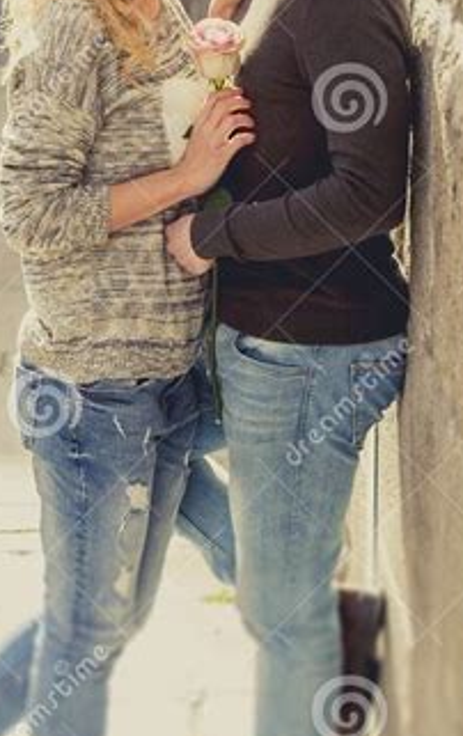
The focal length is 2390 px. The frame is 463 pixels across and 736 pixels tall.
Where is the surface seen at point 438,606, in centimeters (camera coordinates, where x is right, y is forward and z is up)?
(28, 327, -32)

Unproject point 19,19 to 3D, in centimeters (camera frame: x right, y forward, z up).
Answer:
(-32, 354, 52)

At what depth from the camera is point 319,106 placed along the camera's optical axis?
3.33m

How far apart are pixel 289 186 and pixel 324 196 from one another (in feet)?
0.60

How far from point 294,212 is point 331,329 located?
24 centimetres

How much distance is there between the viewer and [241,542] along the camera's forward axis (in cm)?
363

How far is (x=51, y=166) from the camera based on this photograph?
343 centimetres

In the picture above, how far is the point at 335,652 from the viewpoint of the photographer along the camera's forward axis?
12.2 feet

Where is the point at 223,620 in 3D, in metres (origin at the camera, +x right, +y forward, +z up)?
(-0.02, 5.09, -0.53)

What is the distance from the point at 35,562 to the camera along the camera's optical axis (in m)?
5.45

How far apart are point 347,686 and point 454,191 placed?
1042 mm

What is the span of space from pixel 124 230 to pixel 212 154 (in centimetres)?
22

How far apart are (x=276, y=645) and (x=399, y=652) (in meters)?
0.20

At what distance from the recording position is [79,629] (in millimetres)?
3740

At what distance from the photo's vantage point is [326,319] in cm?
348

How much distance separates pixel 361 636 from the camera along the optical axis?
3.73 metres

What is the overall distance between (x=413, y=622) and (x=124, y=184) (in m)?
0.76

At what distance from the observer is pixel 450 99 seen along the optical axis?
307 cm
